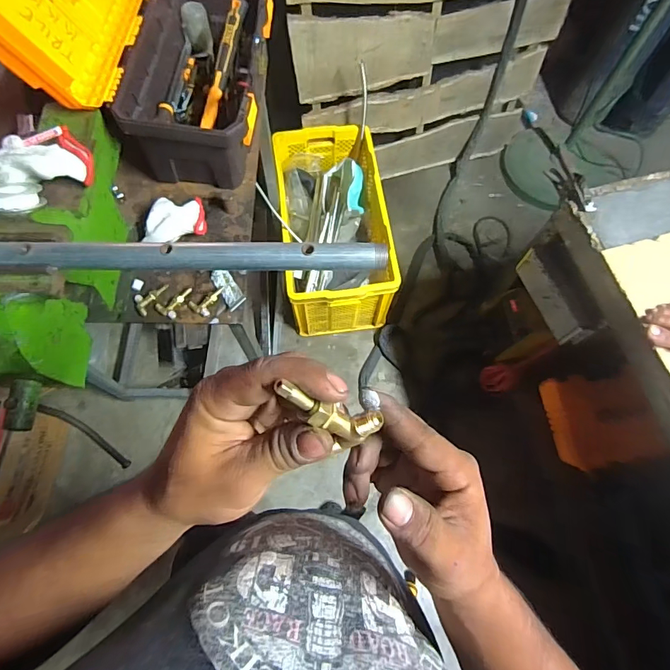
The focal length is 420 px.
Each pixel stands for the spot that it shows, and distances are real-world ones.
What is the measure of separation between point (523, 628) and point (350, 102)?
1.54m

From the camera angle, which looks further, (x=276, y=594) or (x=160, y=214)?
(x=160, y=214)

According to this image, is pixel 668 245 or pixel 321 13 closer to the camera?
pixel 668 245

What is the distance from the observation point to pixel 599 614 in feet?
3.69

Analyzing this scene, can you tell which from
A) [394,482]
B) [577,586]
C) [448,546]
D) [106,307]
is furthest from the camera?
[577,586]

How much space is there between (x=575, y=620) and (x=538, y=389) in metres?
0.66

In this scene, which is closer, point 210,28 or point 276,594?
point 276,594

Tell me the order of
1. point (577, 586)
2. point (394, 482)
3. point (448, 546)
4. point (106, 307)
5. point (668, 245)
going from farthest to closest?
1. point (577, 586)
2. point (668, 245)
3. point (106, 307)
4. point (394, 482)
5. point (448, 546)

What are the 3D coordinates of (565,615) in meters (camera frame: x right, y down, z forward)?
(0.677, 0.825, 1.221)

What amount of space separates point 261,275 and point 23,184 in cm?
87.3

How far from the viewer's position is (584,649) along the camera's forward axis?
3.789ft

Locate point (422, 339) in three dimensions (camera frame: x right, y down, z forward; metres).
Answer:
(0.316, 0.017, 1.502)

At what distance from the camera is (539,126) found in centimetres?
199.4

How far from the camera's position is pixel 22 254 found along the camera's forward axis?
47.1 cm

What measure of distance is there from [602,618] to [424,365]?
87.4 centimetres

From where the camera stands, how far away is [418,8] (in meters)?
1.25

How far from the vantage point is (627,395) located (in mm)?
1087

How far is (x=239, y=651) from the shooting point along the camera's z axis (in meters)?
0.23

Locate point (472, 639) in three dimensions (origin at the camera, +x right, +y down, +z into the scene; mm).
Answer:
(91, 202, 276)

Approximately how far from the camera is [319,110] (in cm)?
143.4

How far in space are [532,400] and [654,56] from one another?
145.4cm

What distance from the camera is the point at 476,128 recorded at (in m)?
1.71

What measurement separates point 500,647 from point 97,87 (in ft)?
2.88
